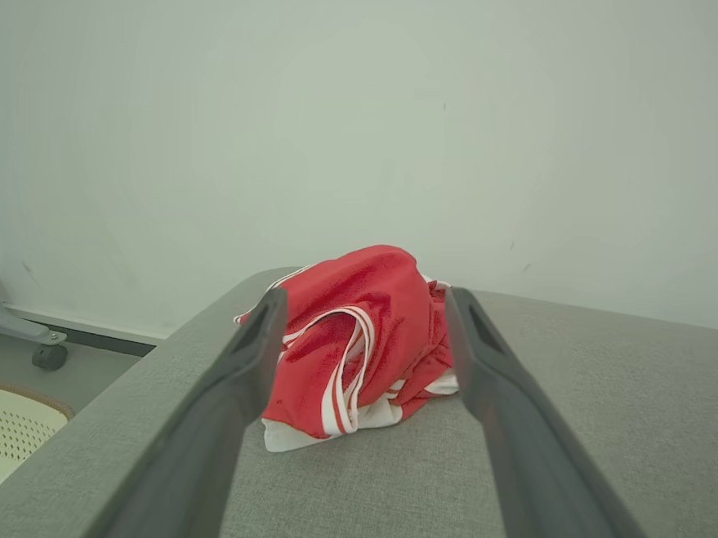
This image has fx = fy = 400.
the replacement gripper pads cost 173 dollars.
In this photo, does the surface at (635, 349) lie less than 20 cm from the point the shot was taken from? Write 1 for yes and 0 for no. 0
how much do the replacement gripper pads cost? they cost 173 dollars.
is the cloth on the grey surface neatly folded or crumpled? it's crumpled up in a loose heap.
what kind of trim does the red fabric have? it has white stripes or piping along some of its edges.
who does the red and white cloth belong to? can't tell from the photo
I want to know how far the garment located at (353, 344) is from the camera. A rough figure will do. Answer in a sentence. The distance from the camera to the garment located at (353, 344) comes out to 26 cm.
